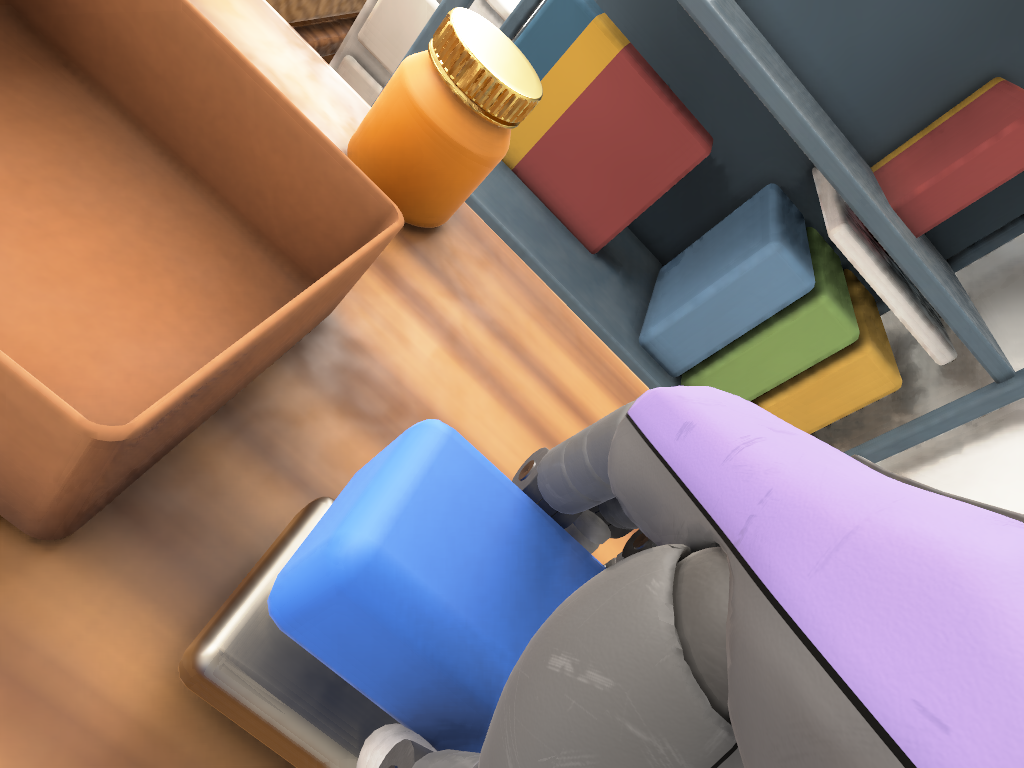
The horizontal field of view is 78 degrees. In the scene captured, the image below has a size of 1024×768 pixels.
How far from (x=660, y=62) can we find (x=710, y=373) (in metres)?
0.58

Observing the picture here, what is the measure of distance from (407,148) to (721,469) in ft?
0.85

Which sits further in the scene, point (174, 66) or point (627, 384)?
point (627, 384)

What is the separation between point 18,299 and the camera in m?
0.19

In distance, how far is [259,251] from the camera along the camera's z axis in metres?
0.26

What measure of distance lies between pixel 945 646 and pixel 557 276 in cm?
99.0

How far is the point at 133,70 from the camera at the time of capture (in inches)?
9.25

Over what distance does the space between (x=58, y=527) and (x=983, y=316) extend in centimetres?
136.9

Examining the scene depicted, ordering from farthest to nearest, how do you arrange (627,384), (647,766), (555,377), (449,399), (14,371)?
(627,384)
(555,377)
(449,399)
(14,371)
(647,766)

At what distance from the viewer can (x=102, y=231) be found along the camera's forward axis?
0.706 ft

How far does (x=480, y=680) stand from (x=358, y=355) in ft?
0.56

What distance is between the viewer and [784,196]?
115.2 centimetres

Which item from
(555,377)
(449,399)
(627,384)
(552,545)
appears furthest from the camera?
(627,384)

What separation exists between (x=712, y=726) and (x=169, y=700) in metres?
0.15

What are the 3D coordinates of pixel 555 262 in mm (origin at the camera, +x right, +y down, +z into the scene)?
(71, -199, 1044)

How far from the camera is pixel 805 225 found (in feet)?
4.05

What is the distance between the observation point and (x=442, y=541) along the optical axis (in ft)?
0.43

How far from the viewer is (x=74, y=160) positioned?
22.2 cm

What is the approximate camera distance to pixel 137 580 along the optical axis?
0.563 ft

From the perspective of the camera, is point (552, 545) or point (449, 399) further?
point (449, 399)

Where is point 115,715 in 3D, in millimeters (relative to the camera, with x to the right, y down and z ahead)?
(-96, 80, 154)

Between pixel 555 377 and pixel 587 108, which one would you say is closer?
pixel 555 377

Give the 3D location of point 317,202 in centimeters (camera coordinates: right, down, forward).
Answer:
(-7.4, -6.9, 24.1)
